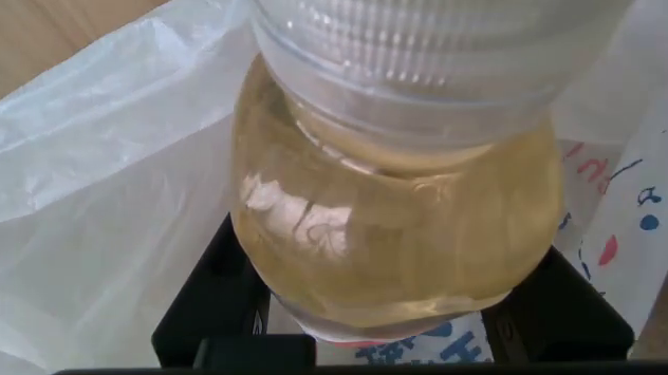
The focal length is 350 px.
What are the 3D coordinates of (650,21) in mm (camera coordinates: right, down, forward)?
(121, -63, 131)

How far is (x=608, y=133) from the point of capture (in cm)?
15.7

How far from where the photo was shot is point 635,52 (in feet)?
0.443

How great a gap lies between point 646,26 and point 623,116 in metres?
0.034

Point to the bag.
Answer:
(103,199)

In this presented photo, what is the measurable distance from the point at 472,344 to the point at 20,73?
514mm

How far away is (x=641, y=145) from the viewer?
11.2 cm

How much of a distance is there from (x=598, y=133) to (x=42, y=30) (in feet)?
1.690

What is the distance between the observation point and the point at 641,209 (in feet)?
0.343

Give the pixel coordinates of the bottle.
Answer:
(393, 209)

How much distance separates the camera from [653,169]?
0.106 m

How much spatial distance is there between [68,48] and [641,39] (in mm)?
515

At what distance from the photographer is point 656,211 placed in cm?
10.2

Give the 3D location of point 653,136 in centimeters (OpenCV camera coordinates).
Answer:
(10.2, -1.6, 11.0)

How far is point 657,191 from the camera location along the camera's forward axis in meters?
0.104

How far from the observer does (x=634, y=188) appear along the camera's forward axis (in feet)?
0.355
